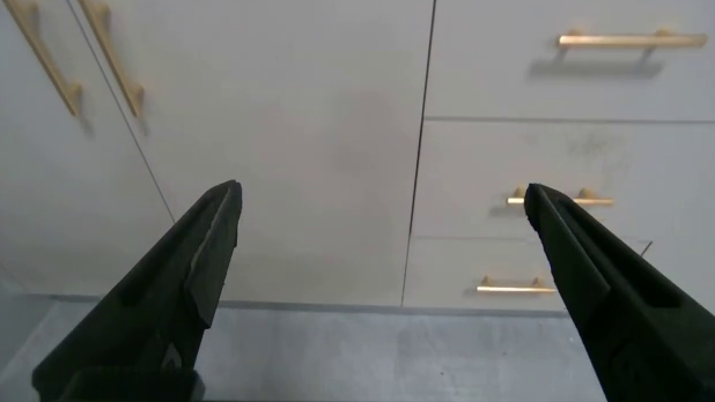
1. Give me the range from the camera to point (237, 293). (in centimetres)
80.4 cm
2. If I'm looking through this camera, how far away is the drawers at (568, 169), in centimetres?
52.3 cm
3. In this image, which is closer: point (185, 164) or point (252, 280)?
point (185, 164)
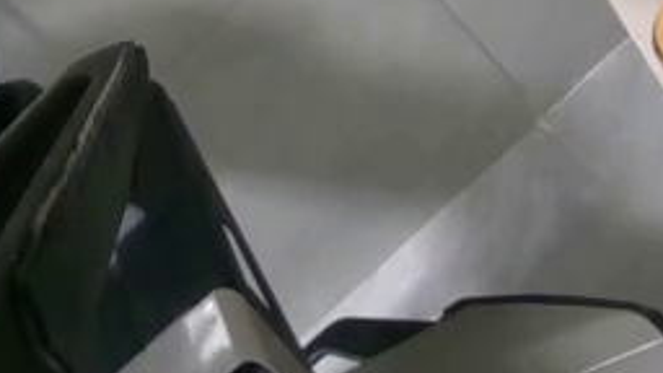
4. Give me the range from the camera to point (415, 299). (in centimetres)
113.5 cm
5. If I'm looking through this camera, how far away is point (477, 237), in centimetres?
108.9 cm
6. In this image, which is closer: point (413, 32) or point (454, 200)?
point (413, 32)
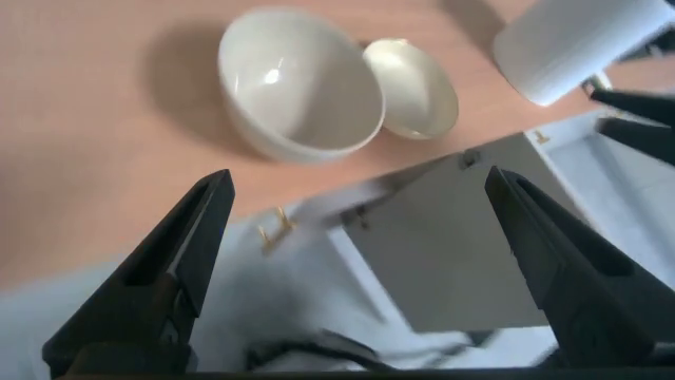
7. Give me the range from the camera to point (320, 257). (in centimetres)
111.5 cm
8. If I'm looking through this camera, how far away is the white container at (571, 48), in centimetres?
49.0 cm
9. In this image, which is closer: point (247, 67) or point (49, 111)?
point (49, 111)
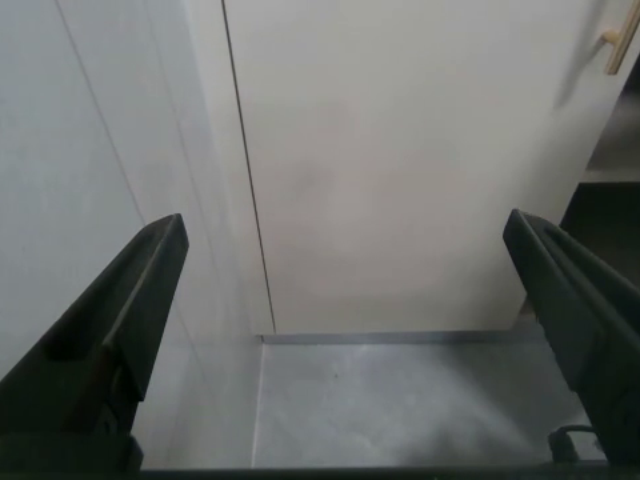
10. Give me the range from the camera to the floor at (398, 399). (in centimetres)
73.9 cm
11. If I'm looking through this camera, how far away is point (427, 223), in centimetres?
57.5 cm
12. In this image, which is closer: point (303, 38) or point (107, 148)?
point (107, 148)
